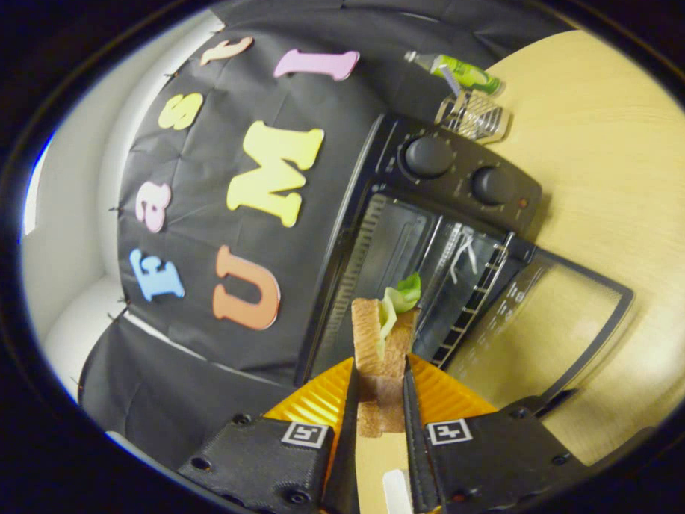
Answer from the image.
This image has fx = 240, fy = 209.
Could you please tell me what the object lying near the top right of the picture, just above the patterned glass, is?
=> It is a clear bottle with a green label.
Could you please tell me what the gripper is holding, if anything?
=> The gripper is holding a sandwich made of brown bread with some green lettuce sticking out.
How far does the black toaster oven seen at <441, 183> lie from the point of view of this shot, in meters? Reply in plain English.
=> Looks like 0.172 meters.
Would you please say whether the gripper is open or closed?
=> Closed around an object
